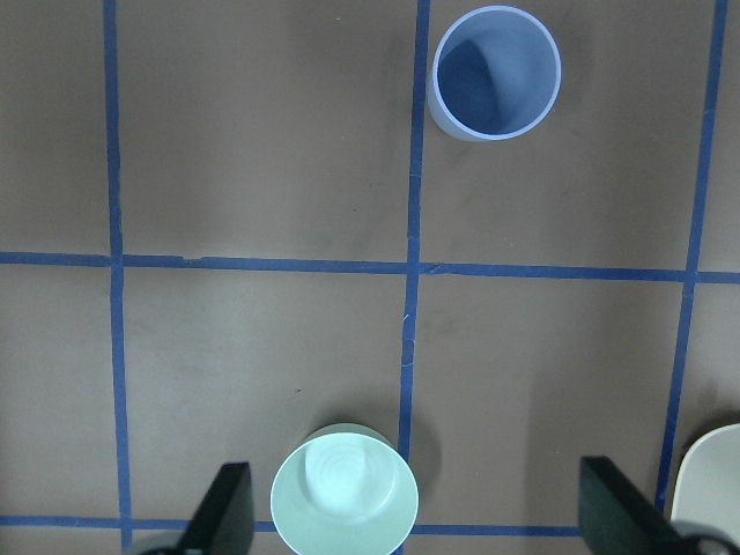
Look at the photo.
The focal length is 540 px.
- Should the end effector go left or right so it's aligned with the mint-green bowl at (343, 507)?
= left
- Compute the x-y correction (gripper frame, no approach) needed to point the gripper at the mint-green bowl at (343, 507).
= left 3.8 cm and down 18.2 cm
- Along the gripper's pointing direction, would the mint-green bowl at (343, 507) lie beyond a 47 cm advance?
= no
